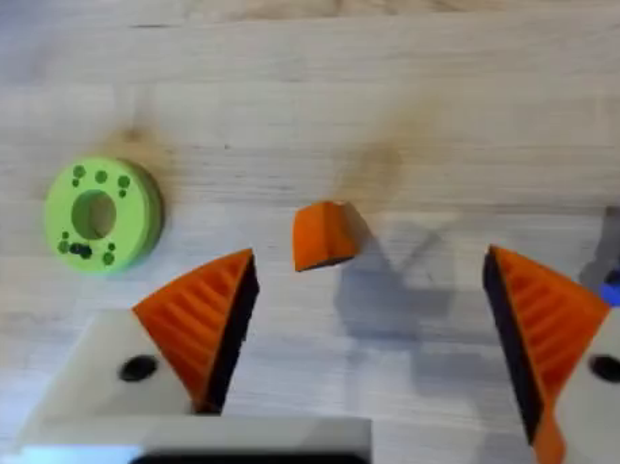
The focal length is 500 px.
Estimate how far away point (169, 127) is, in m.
0.379
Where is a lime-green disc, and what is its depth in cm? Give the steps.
Position in the image: (103, 183)
Edge pixels: (45, 215), (161, 215)
Span in the image = 161 - 45 = 116 px
Actual span ≈ 9.2 cm
Depth = focal length · actual span / span in the image = 500 · 9.2 / 116 = 39.7 cm
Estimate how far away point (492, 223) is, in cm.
33.4
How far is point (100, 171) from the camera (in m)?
0.370
